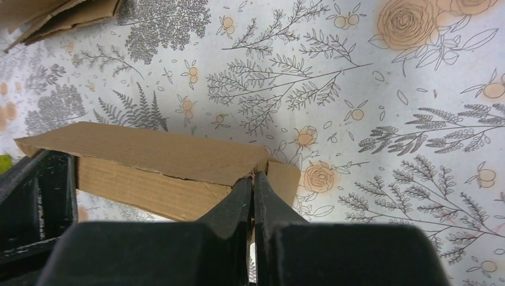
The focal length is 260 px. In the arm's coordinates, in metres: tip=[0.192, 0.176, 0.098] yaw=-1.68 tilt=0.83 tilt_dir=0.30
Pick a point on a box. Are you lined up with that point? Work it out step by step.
Box: pixel (167, 173)
Going straight down, the gripper lands at: (297, 152)
Gap right in the picture ≈ -0.036 m
Gap up in the picture ≈ 0.005 m, ignoring height (the point only appears below the landing spot because of the viewpoint)
Picture right, in the arm's axes = (cos(yaw), sin(yaw)) = (cos(-1.68), sin(-1.68)) = (-0.109, -0.994)
Picture up, in the arm's axes = (-sin(yaw), cos(yaw)) = (0.994, -0.109)
Move = gap right × picture right + gap up × picture up = -0.036 × (-0.109, -0.994) + 0.005 × (0.994, -0.109) = (0.009, 0.035) m
New position = tip + move = (0.192, 0.176) + (0.009, 0.035) = (0.201, 0.211) m
Length of the move = √(0.009² + 0.035²) = 0.036 m
Lined up (within 0.02 m)? 0.036 ≥ 0.02, so no
